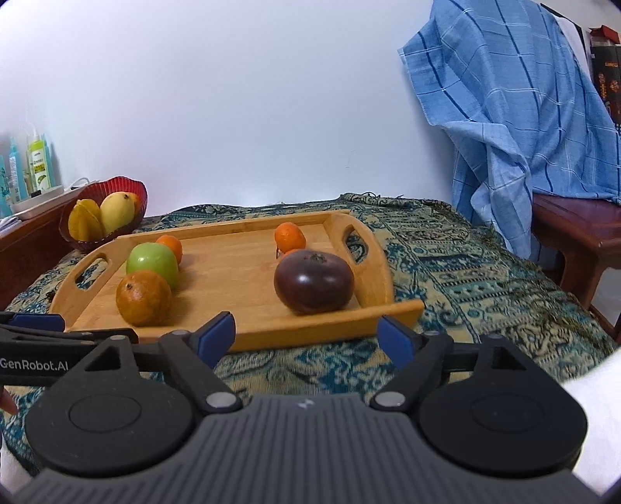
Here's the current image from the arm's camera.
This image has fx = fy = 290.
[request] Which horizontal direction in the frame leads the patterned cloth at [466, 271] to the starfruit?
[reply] left
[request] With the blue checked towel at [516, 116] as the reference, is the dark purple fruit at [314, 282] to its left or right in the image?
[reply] left
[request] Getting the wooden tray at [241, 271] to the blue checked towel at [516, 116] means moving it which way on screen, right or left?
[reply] right
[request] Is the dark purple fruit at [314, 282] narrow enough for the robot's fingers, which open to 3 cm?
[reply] no
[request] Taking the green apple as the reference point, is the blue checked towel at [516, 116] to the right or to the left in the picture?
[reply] right
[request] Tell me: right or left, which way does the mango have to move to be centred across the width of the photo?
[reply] right
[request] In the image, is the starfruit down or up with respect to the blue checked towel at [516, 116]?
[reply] down
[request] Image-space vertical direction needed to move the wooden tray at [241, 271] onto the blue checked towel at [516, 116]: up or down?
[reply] up
